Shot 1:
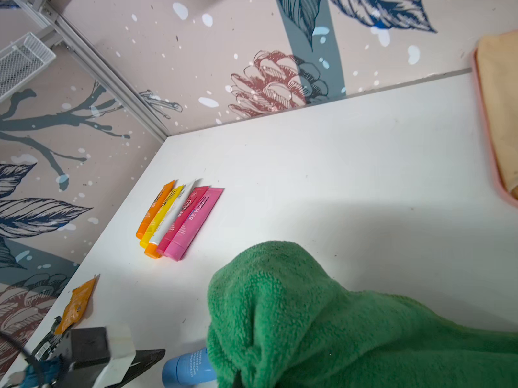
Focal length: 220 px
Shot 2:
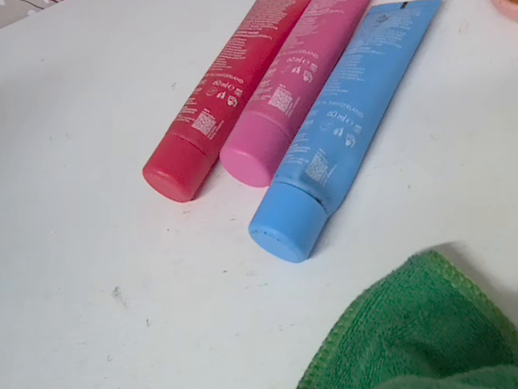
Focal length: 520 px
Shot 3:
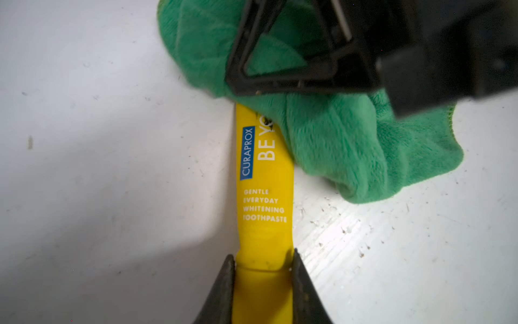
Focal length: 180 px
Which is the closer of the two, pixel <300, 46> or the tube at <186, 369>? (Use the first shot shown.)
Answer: The tube at <186, 369>
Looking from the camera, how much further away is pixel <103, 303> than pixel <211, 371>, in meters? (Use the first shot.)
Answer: 0.187 m
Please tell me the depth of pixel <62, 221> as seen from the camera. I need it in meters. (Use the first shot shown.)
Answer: 0.586 m
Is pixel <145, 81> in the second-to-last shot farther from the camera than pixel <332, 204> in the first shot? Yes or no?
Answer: Yes
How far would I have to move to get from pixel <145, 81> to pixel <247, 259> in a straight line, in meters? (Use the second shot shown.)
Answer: 0.173 m
